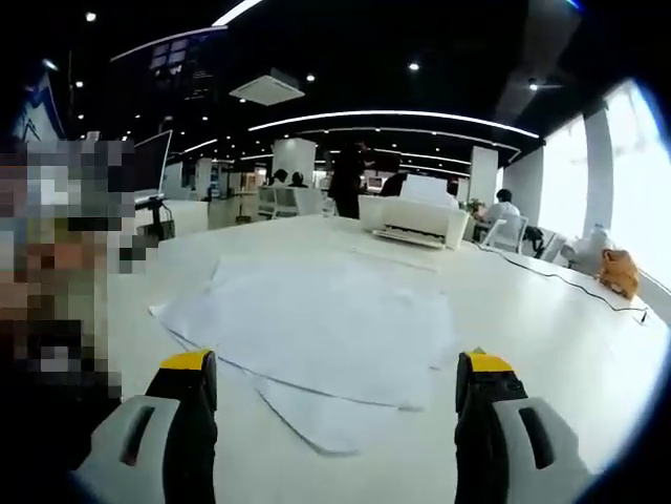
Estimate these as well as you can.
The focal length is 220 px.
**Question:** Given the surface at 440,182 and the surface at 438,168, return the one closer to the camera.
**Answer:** the surface at 440,182

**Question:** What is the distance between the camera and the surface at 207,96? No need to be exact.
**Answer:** 56 cm

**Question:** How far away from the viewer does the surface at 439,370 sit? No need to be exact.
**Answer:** 19 cm

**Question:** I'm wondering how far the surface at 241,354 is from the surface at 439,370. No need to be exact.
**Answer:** 20 cm

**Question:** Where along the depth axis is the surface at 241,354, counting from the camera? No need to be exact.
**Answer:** 19 cm

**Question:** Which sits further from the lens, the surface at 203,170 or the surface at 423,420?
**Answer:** the surface at 203,170

